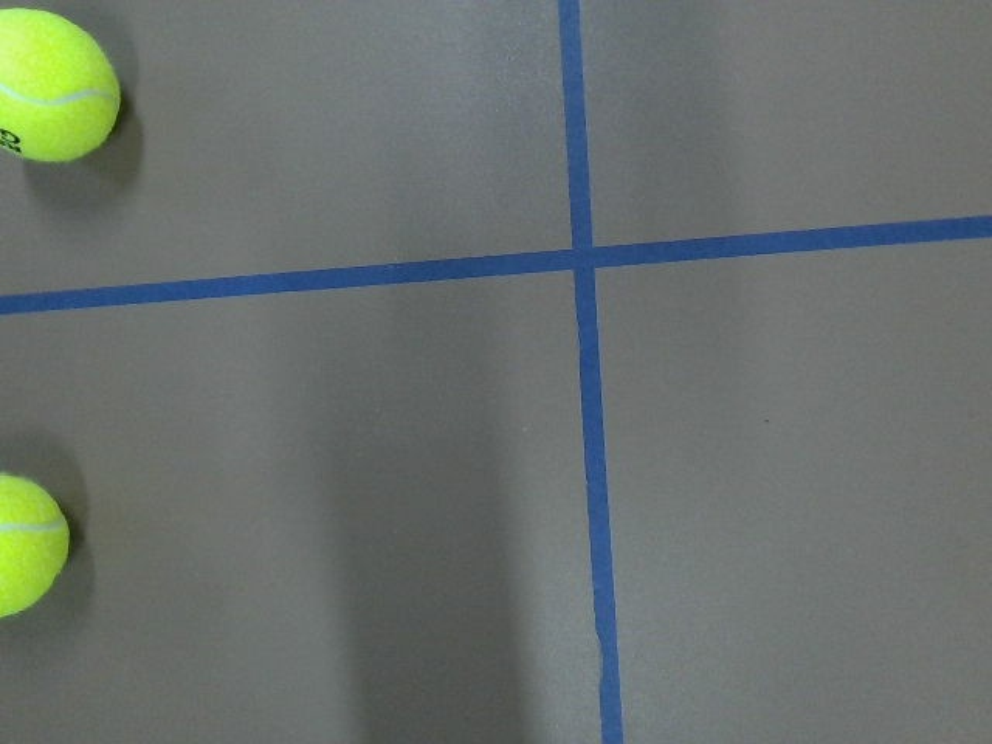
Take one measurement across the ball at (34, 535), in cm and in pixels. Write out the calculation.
Real size ≈ 5.6 cm
Edge pixels: (34, 484), (34, 602)
Size in the image = 602 - 484 = 118 px
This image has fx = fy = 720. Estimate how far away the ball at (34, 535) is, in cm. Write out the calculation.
Depth = focal length × real size / size in the image = 720 × 5.6 / 118 = 34.2 cm
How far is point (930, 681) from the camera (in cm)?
33.4
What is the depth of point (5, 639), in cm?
38.2
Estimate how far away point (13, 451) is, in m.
0.381
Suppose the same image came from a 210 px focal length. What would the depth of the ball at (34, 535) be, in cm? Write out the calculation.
Depth = focal length × real size / size in the image = 210 × 5.6 / 118 = 10.0 cm
